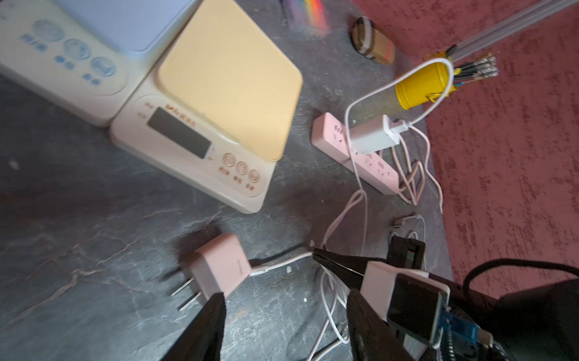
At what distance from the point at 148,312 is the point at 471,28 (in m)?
0.960

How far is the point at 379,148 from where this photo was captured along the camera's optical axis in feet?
1.044

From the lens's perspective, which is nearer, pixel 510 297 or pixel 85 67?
pixel 85 67

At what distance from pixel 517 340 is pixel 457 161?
717 millimetres

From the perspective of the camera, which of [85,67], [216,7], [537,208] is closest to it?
[85,67]

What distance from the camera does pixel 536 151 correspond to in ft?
1.931

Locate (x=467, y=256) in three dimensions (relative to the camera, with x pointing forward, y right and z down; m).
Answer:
(0.688, 0.572, 0.230)

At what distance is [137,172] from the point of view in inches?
6.48

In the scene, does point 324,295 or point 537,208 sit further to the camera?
point 537,208

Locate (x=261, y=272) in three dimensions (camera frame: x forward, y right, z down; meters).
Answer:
(0.224, -0.029, 0.092)

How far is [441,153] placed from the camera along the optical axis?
75.3 centimetres

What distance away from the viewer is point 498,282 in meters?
0.635

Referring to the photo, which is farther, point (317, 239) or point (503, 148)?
point (503, 148)

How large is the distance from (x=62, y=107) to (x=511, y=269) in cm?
96.8

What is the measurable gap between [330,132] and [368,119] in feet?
0.621

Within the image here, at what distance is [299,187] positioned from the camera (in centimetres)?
28.1

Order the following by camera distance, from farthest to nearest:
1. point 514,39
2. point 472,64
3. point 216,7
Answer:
point 514,39
point 472,64
point 216,7

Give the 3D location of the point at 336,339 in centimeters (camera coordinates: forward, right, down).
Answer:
(28.2, 6.2, 19.8)

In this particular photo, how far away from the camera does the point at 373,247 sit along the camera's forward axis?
380mm

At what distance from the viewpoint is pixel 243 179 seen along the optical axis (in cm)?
20.5

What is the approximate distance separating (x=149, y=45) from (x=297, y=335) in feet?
0.974

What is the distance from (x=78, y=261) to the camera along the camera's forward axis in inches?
5.38

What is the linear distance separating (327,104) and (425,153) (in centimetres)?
47.0
